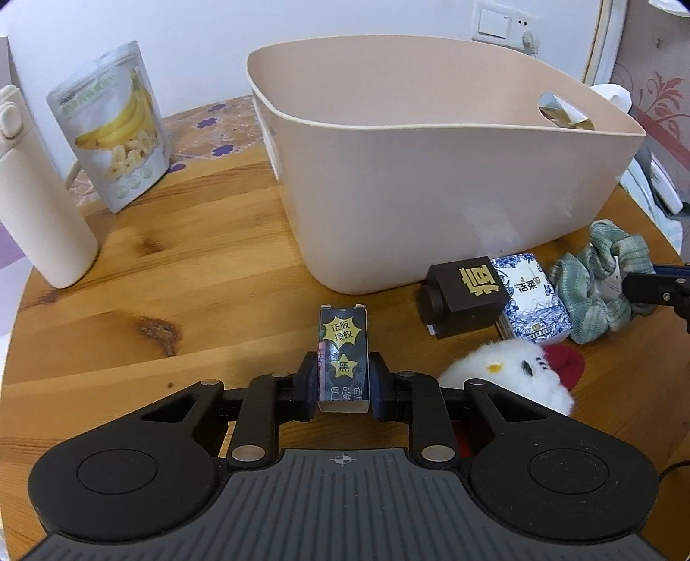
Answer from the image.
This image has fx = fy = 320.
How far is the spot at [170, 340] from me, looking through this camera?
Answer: 18.3 cm
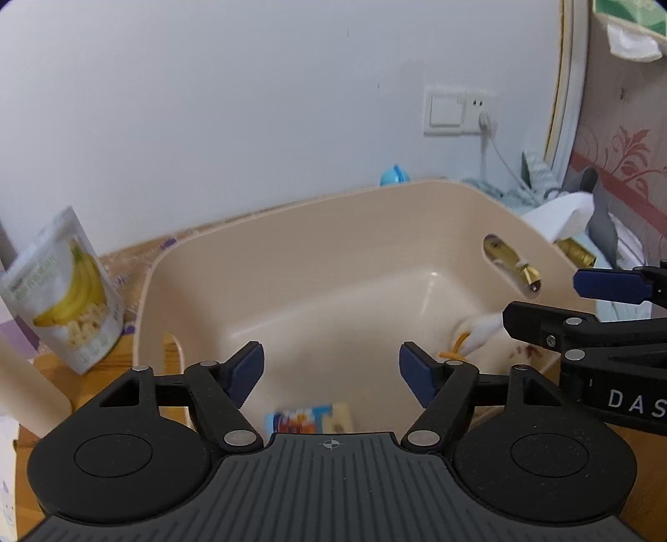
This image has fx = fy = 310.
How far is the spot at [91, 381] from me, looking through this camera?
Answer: 25.8 cm
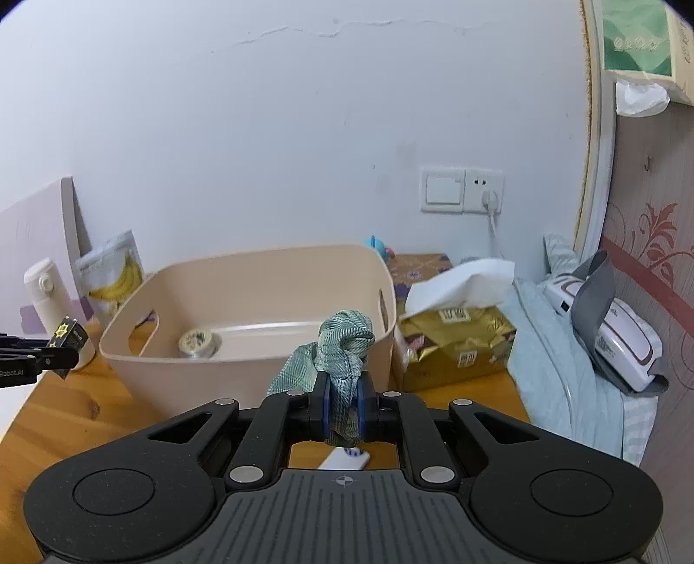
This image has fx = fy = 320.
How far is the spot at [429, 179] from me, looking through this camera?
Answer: 56.3 cm
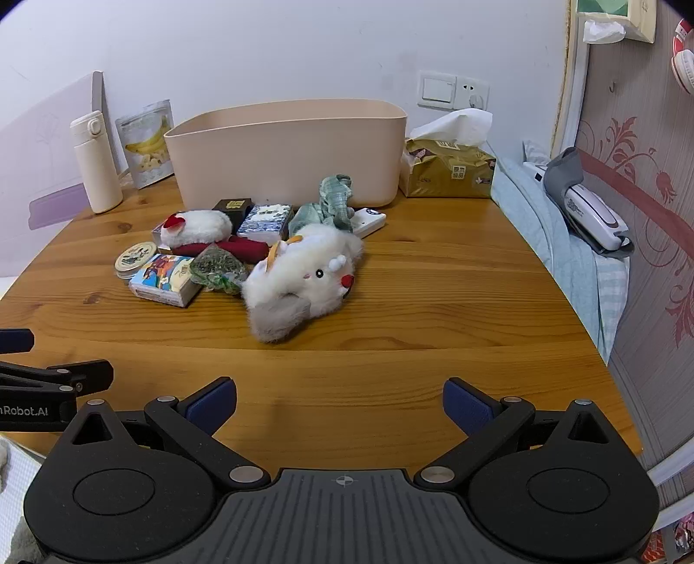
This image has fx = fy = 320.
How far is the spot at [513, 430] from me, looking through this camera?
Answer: 7.1 cm
